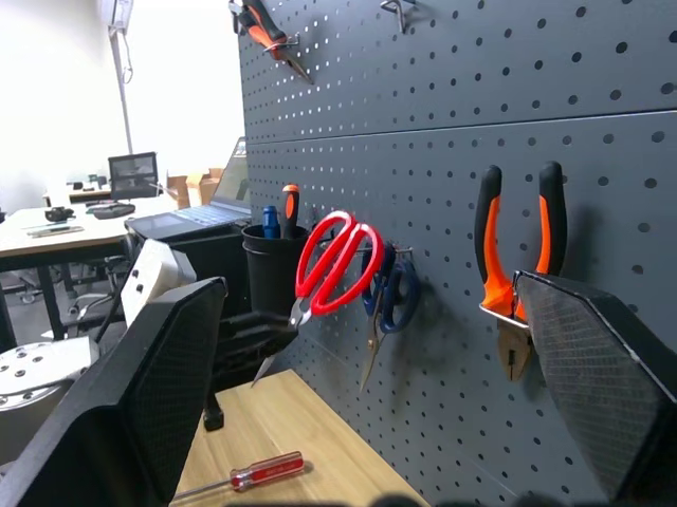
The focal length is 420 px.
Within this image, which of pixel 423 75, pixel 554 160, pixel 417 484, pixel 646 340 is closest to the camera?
pixel 646 340

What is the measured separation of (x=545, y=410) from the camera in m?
0.30

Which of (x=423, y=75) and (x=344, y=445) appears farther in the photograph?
(x=344, y=445)

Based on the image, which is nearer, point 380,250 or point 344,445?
point 380,250

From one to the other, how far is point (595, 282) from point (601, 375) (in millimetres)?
205

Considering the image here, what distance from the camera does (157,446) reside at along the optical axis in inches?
2.67

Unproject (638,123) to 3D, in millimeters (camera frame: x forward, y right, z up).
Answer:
(217, 160, 69)

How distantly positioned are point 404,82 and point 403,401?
12.82 inches

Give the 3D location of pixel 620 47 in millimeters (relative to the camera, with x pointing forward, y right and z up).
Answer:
(222, 154, 112)

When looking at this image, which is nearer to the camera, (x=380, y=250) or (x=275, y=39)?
(x=380, y=250)

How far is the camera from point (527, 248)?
28.1cm

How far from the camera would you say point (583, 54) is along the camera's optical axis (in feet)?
0.77

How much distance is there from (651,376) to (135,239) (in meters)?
0.94

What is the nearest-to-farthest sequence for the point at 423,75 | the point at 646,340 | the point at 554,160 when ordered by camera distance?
the point at 646,340 < the point at 554,160 < the point at 423,75

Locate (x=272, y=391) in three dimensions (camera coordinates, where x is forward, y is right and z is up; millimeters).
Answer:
(684, -101, -225)

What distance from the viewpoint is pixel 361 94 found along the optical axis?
42.8cm

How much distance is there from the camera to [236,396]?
0.68 metres

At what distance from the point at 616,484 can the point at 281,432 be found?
1.866 ft

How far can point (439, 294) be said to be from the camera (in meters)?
0.37

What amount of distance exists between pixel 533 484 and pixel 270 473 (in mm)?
294

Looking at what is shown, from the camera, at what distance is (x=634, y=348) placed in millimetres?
66

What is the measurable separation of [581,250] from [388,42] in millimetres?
251

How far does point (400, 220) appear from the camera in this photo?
0.40m
